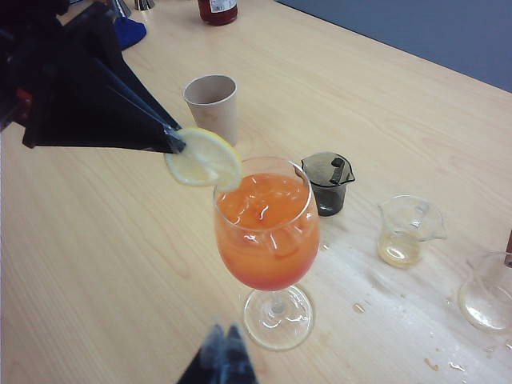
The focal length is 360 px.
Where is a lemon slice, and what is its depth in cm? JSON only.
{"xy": [209, 162], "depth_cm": 23.3}
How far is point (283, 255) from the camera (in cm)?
23.2
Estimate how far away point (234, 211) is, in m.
0.25
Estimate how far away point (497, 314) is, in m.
0.37
